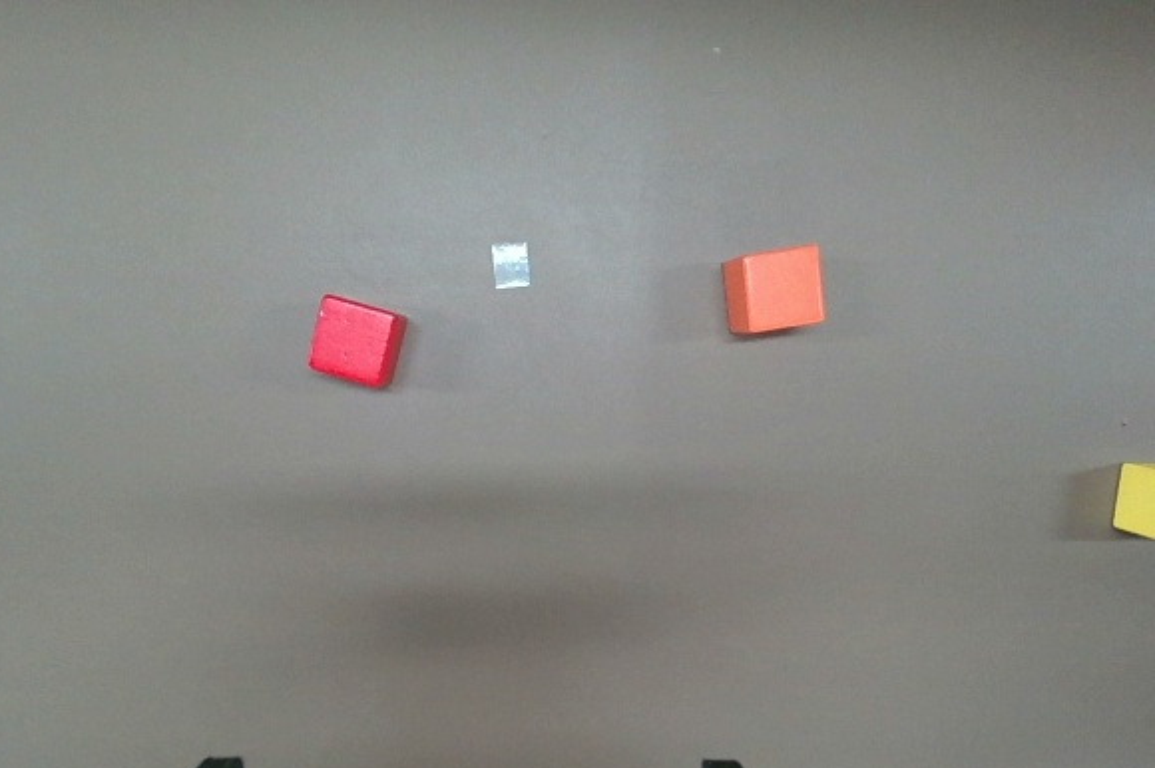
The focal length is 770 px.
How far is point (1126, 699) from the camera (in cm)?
60.7
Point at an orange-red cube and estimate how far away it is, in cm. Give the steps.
Pixel: (771, 291)
Endpoints: (726, 297), (822, 285)
Size in the image = √((822 − 726)² + (297 − 285)²) = 97 px
True size ≈ 6.3 cm
Depth = focal length × true size / size in the image = 770 × 6.3 / 97 = 50.0 cm
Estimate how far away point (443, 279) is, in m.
0.54
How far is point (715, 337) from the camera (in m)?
0.55
